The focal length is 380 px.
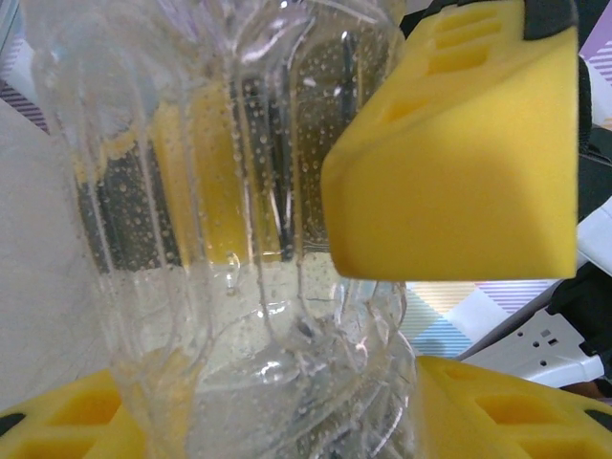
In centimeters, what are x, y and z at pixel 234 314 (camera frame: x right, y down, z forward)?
(-1.1, 1.3, 6.0)

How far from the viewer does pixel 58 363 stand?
0.361 m

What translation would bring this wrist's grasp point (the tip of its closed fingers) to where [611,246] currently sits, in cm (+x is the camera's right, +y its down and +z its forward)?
(23.3, -2.4, 18.7)

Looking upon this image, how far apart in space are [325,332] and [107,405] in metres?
0.045

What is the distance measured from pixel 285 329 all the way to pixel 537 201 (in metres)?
0.040

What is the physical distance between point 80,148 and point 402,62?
53 millimetres

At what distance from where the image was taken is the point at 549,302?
0.389 meters

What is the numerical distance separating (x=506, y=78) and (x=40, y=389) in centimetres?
42.1

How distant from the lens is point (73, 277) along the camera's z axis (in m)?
0.440

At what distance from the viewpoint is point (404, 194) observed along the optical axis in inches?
1.83

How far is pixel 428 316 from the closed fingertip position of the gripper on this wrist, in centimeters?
64.0

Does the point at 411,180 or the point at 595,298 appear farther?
the point at 595,298

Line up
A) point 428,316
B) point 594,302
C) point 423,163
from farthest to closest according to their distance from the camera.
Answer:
1. point 428,316
2. point 594,302
3. point 423,163

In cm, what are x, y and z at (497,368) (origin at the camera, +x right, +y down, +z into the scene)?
(20.5, 14.3, 38.6)

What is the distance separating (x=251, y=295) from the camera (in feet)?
0.197

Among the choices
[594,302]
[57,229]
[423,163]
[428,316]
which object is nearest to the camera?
[423,163]

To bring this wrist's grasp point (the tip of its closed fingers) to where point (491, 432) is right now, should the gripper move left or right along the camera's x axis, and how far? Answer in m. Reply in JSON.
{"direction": "right", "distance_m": 0.029}

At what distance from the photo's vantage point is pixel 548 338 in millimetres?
371

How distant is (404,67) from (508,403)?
0.063 m

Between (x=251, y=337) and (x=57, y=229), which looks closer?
(x=251, y=337)

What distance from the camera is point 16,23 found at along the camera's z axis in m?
0.594

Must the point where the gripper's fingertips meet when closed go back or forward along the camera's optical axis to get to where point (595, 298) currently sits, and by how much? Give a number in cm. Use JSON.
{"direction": "forward", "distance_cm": 26.8}

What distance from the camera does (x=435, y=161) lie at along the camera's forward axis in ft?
0.150

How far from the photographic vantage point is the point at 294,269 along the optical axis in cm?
6.0

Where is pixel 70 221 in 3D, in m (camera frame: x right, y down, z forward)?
(-0.309, -0.013, 0.500)

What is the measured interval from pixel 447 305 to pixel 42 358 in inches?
23.13

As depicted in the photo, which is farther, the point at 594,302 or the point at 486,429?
the point at 594,302
